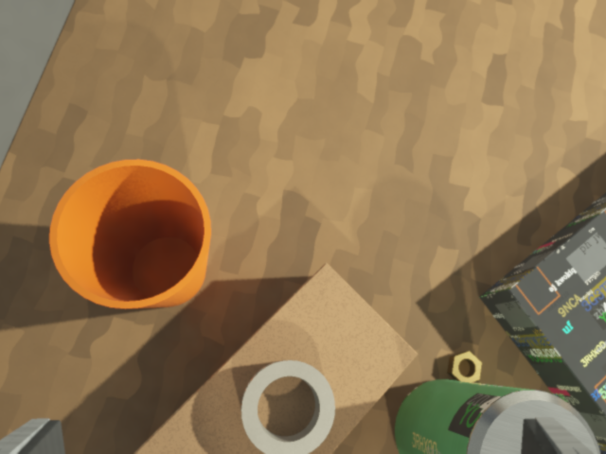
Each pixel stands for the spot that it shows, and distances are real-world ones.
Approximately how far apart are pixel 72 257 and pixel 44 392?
12.2cm

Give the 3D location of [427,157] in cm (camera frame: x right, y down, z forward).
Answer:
(9.5, -5.3, 38.5)

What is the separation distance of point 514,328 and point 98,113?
32.4cm

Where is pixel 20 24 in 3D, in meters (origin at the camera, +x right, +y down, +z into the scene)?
(-0.567, -0.409, 1.070)

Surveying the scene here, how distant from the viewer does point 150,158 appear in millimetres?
362

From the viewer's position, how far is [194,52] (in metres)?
0.385

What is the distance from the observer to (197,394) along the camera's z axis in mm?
277

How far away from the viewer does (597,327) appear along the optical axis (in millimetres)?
321

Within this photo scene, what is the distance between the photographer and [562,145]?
40.1 cm

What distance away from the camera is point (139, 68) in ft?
1.239

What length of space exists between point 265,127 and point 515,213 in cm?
19.9

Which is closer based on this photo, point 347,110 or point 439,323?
point 439,323

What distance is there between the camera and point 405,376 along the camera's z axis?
34.4 centimetres

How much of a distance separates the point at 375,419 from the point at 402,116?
0.221 m

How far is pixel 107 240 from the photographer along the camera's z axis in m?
0.292
